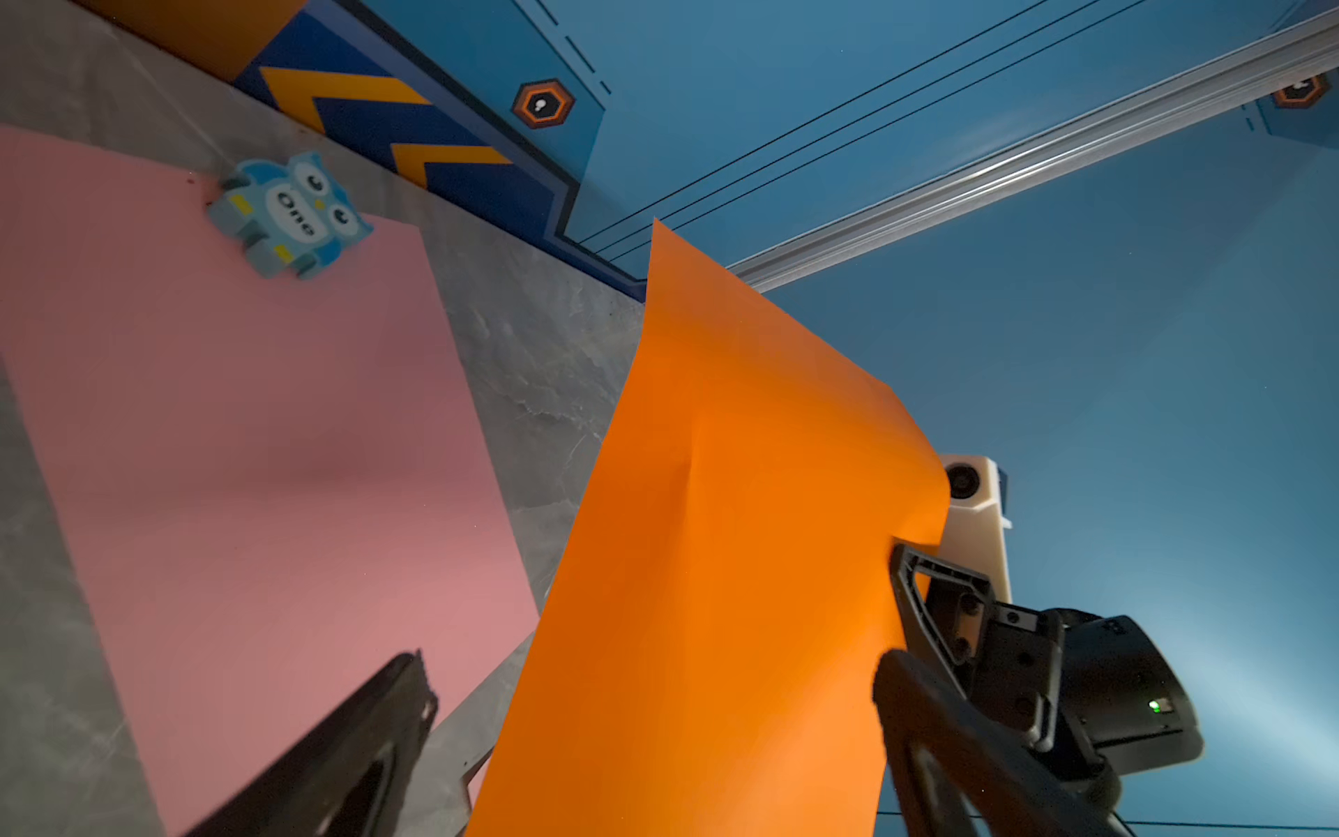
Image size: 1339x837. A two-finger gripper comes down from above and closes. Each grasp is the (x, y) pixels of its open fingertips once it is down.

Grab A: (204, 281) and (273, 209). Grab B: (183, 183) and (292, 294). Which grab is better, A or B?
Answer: B

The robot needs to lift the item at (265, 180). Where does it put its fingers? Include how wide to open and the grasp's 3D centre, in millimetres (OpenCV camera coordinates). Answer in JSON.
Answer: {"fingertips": [[225, 146], [341, 281]], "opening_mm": 76, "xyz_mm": [-203, -100, 259]}

